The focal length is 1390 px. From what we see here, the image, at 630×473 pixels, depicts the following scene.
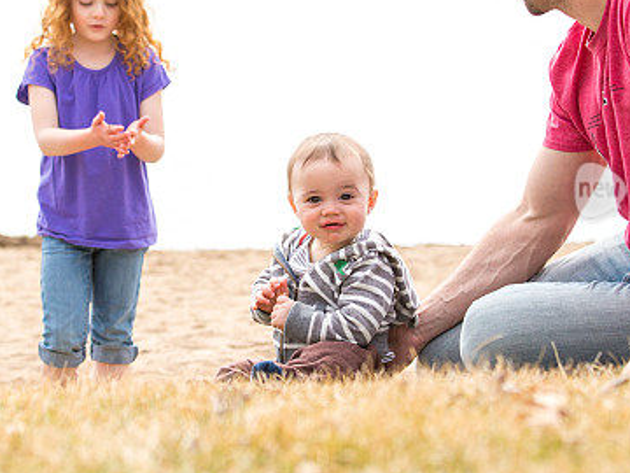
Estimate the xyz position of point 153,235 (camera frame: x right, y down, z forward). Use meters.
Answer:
(-0.74, 0.00, 6.32)

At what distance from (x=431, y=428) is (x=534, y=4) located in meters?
1.96

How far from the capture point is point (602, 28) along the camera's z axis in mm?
4864

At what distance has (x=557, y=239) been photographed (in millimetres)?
5579

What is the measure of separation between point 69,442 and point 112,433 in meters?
0.15

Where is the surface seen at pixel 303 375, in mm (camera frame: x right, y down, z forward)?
(-42, 507, 5073)

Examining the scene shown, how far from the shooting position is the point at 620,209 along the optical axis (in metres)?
5.21

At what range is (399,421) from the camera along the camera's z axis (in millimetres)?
3646

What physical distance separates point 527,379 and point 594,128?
109cm

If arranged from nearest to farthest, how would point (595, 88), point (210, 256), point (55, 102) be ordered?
1. point (595, 88)
2. point (55, 102)
3. point (210, 256)

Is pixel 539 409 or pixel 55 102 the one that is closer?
pixel 539 409

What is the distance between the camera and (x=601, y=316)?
508 centimetres

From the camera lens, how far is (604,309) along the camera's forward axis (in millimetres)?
5082

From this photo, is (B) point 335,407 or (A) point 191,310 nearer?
(B) point 335,407

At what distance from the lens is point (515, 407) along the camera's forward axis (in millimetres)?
3848

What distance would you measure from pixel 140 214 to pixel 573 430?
3122mm

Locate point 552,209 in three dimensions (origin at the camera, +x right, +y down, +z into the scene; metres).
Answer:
(0.94, -0.11, 5.52)

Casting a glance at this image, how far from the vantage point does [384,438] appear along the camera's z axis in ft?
11.4

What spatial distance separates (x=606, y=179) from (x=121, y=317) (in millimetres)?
2292

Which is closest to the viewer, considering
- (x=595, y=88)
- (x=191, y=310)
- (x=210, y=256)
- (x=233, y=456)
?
(x=233, y=456)

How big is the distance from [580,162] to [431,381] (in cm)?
143

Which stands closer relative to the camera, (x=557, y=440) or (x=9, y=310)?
(x=557, y=440)

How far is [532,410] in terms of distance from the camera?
3765mm
